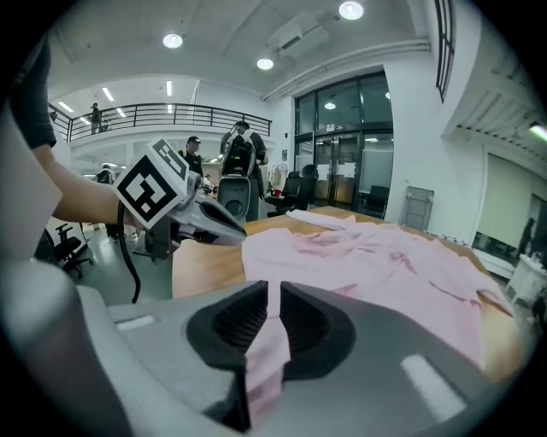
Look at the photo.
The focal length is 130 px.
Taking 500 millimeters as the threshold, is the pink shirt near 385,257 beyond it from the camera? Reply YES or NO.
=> NO.
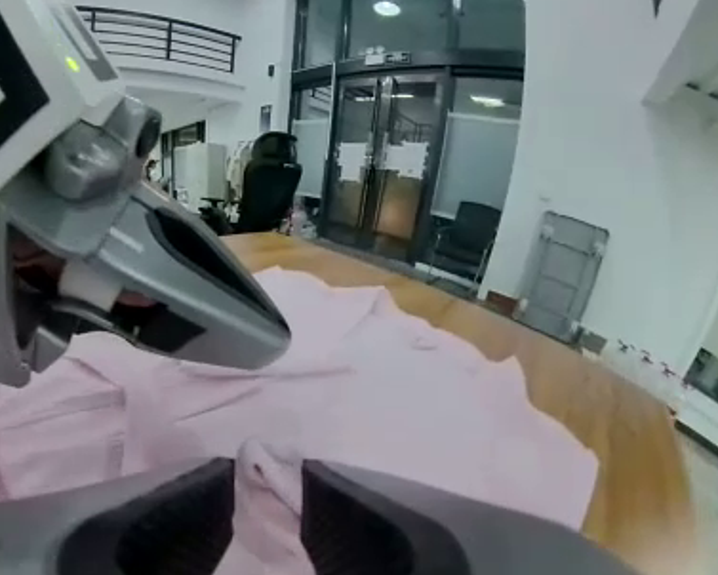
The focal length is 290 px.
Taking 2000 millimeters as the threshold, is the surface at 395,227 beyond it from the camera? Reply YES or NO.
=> YES.
